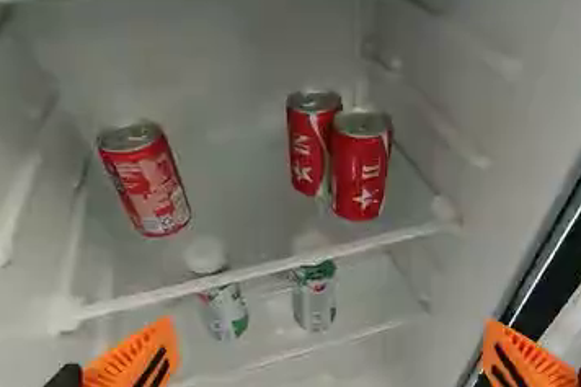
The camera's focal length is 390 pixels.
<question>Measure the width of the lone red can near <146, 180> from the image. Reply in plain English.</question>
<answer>The lone red can near <146, 180>: about 5.8 centimeters.</answer>
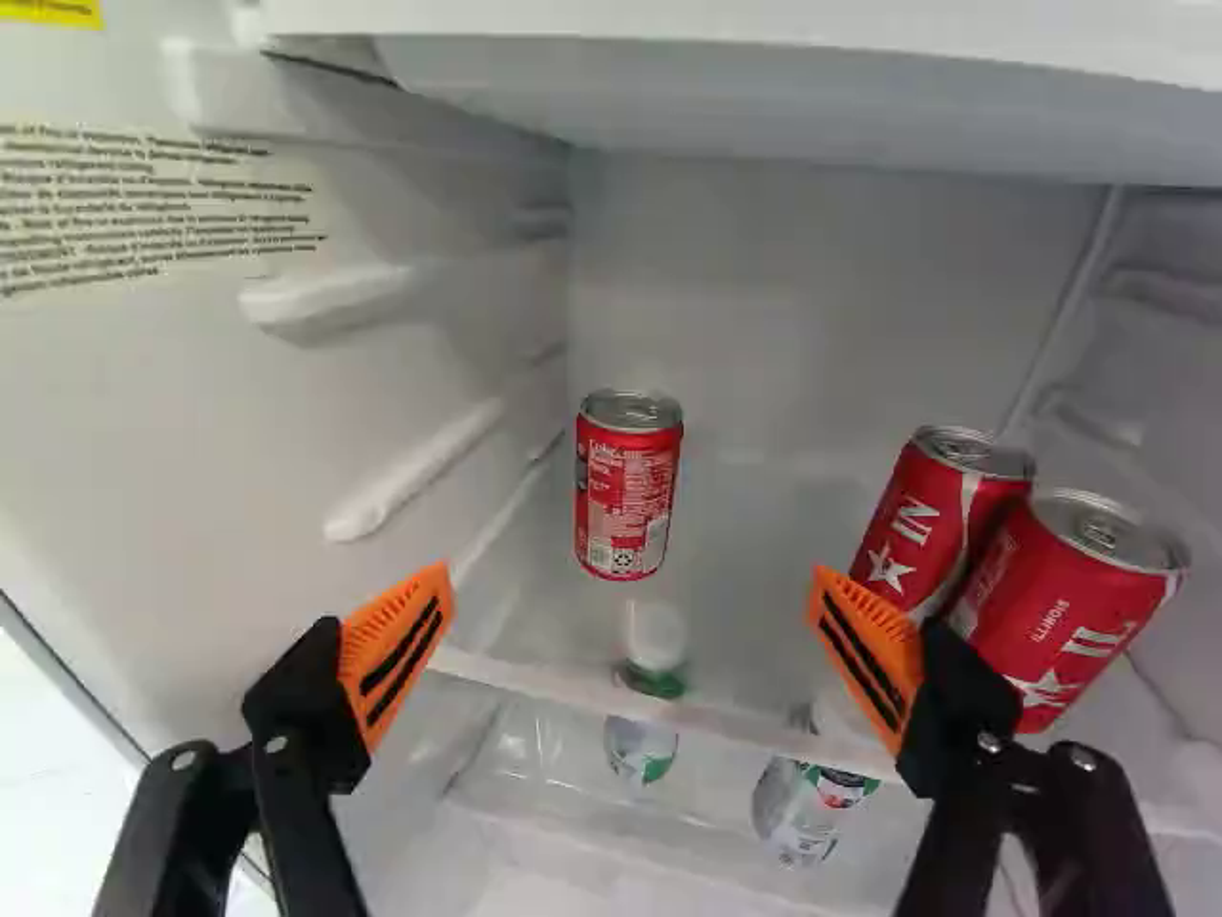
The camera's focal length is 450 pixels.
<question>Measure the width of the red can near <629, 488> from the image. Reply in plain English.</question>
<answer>The red can near <629, 488>: about 5.6 centimeters.</answer>
